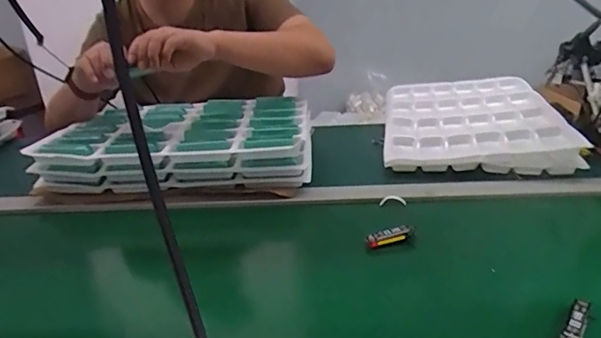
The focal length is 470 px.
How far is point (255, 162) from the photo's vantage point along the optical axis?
2.493ft

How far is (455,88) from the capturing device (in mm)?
1106

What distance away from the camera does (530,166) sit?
0.752 m

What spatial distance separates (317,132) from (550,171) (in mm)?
493

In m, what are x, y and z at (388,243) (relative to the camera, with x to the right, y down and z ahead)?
(0.117, 0.099, 0.620)

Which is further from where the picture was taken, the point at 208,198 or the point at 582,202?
the point at 582,202

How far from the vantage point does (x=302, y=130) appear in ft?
2.580

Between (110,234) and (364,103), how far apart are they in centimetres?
165.3

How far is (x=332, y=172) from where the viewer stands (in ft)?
3.724

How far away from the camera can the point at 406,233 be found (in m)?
0.623

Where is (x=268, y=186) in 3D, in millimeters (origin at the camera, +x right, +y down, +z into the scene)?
(-52, 28, 763)

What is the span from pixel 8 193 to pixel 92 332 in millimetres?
336

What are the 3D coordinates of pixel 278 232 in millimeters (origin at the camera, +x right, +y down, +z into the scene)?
(-40, 113, 826)

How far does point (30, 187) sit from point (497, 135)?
0.787 metres

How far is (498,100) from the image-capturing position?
0.993m

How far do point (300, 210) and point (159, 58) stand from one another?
0.327 m

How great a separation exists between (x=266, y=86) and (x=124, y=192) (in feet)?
1.579

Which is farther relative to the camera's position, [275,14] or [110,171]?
[275,14]

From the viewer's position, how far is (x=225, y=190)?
0.761 metres

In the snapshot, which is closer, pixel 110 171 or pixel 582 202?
pixel 110 171

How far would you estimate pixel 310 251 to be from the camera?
0.851m

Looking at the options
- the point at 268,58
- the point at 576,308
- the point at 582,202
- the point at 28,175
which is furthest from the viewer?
the point at 268,58

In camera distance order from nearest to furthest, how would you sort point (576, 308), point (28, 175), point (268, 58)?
point (576, 308)
point (28, 175)
point (268, 58)
